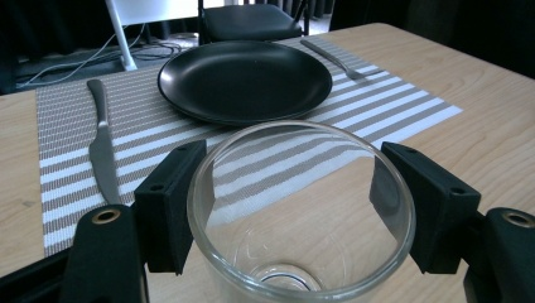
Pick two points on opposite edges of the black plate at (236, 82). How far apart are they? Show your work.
Actual span ≈ 20.5 cm
Edge pixels: (158, 83), (331, 83)
Span in pixels = 331 - 158 = 173 px
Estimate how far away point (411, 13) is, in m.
1.348
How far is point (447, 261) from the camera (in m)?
0.076
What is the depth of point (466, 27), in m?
1.165
